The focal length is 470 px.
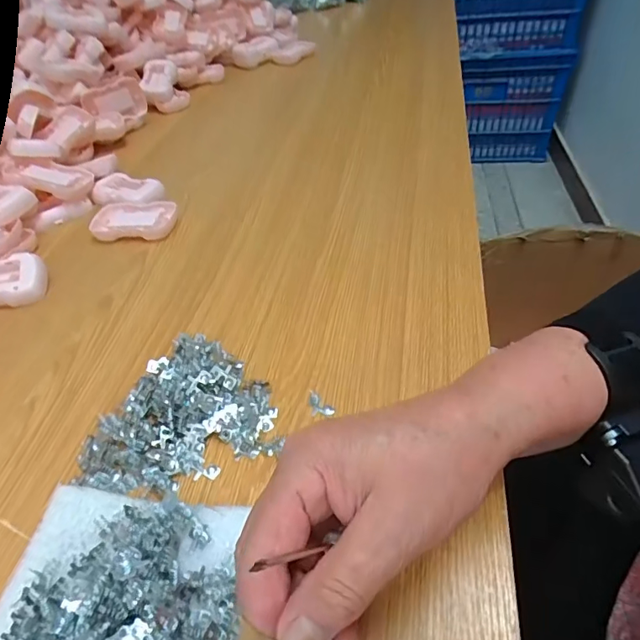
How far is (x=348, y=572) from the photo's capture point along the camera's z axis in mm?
173

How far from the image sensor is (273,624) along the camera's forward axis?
0.561 ft

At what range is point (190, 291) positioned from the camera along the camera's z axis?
440mm

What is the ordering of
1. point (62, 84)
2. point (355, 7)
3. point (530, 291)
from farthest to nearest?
point (355, 7) > point (530, 291) > point (62, 84)

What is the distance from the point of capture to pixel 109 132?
676 mm

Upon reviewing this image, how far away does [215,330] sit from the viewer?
40.6 centimetres

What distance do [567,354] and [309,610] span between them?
6.62 inches

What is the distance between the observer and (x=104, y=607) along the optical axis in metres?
0.226

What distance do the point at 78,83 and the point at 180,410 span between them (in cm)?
60.0

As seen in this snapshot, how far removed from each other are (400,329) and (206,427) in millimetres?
169

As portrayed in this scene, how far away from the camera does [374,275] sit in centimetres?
43.0

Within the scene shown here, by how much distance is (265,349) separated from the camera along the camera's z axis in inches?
15.10

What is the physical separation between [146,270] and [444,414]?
0.361 m

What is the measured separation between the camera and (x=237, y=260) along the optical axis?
471 millimetres

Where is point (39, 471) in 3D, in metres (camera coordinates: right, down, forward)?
(-0.192, 0.103, 0.322)

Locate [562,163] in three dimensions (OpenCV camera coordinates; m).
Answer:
(0.907, -0.586, 1.768)

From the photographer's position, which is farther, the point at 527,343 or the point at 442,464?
the point at 527,343

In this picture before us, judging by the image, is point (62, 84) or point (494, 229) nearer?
point (62, 84)

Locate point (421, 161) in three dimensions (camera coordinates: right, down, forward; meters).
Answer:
(0.135, -0.211, 0.630)

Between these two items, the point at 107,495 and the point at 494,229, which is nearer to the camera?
the point at 107,495

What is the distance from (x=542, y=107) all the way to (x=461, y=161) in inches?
53.81

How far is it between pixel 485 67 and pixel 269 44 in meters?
0.982

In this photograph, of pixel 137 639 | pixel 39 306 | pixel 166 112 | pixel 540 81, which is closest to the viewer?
pixel 137 639
